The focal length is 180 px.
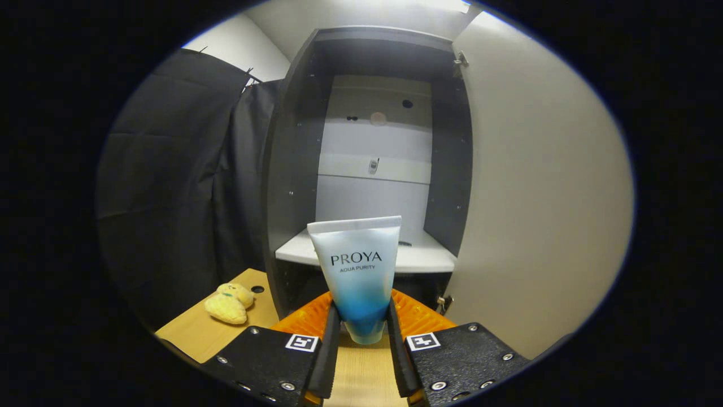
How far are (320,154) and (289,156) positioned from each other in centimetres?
21.6

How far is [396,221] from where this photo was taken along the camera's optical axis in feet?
0.332

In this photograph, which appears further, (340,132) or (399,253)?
(340,132)

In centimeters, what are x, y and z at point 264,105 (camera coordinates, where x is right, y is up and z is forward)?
(-58.8, 69.7, 77.8)

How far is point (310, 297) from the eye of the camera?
42.0 centimetres

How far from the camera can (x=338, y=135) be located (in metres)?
0.515

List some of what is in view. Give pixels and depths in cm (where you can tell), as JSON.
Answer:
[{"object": "open cabinet", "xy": [367, 169], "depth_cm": 52.7}, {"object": "dark cabinet", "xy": [294, 169], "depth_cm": 35.0}, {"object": "wooden table", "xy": [192, 333]}, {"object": "white shelf", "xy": [421, 259], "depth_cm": 31.5}, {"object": "yellow plush toy", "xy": [229, 302], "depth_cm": 34.9}]

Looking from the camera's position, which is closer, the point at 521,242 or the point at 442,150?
the point at 521,242

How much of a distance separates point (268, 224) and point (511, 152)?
1.241ft

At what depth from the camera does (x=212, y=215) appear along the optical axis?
0.693 meters

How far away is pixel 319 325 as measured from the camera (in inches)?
3.38

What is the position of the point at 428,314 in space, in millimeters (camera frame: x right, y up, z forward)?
(39, -74, 94)

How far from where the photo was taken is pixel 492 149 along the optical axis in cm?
21.9

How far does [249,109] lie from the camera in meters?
0.757

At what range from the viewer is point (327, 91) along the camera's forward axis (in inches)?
17.79

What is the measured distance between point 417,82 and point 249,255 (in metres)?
1.121

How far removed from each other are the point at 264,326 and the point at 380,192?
1.944ft

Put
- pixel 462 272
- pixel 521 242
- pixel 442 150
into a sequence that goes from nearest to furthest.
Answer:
pixel 521 242 → pixel 462 272 → pixel 442 150
